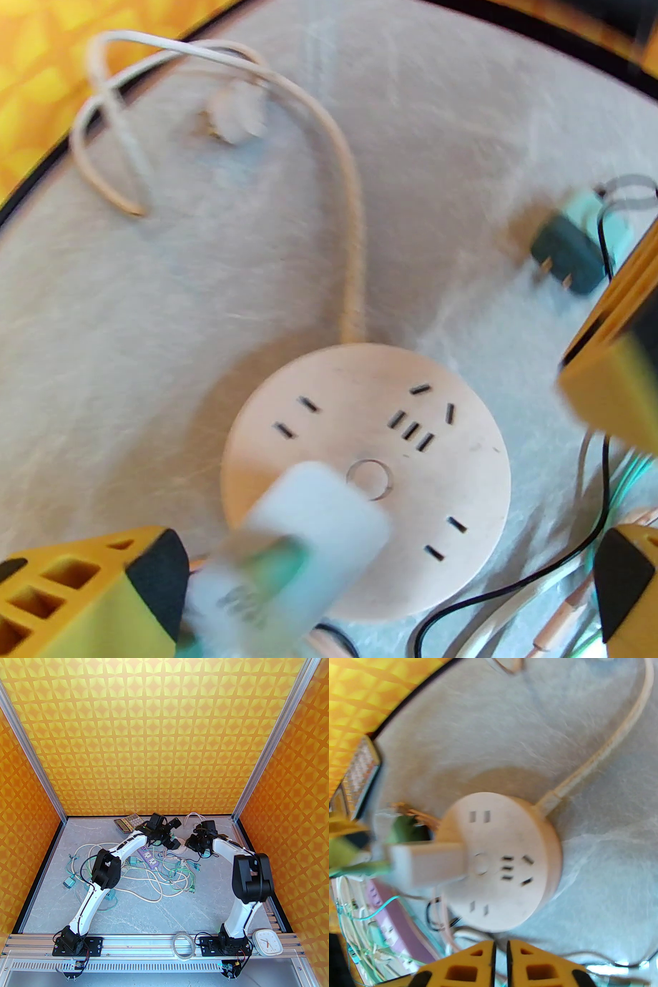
Does aligning the hand with the dark green plug at x=564, y=254 involve moving right?
(1) No
(2) Yes
2
Sideways, where's the round white socket at x=349, y=426 compared to the fingertips?
Left 0.2 centimetres.
What is the projected distance from the fingertips to the round white socket at x=349, y=426 along the approach direction?
(1) 4.9 centimetres
(2) 7.0 centimetres
2
